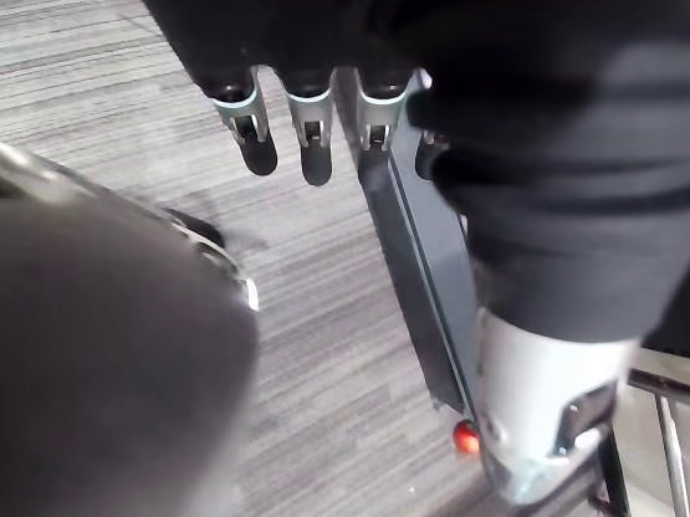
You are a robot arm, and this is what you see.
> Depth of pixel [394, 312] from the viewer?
About 27.1 in
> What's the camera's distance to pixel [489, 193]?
About 2.6 in
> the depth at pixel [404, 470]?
About 27.3 in
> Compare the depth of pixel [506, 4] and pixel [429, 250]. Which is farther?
Pixel [429, 250]
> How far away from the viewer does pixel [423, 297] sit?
About 22.5 in
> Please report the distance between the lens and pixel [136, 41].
About 22.1 in
